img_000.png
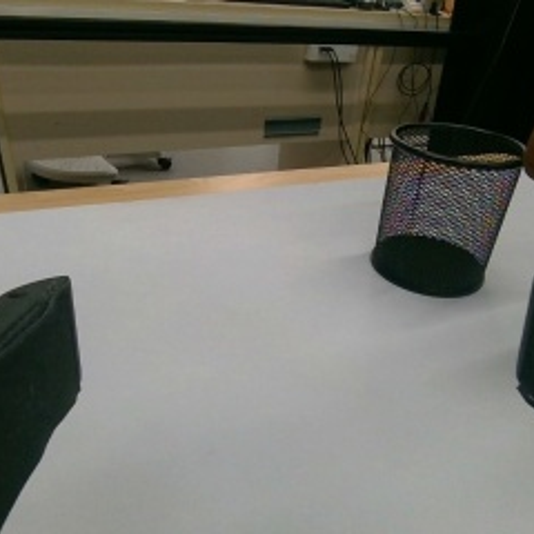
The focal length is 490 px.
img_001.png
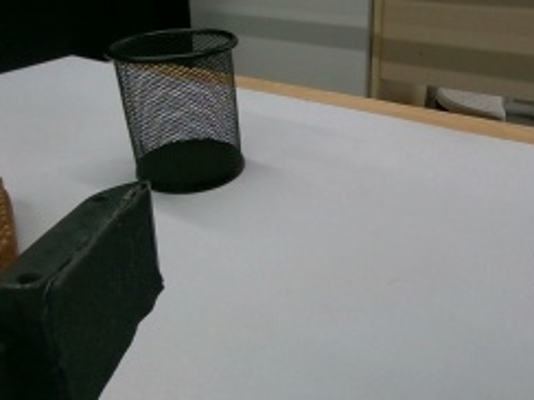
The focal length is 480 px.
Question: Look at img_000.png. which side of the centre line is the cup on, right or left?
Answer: right

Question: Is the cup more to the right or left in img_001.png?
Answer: left

